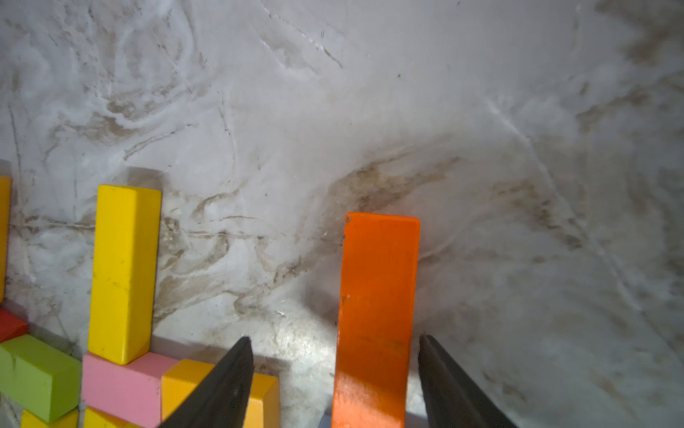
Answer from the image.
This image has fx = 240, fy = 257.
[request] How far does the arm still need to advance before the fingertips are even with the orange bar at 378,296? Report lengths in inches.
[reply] Still 0.3 in.
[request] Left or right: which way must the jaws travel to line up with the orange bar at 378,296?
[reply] right
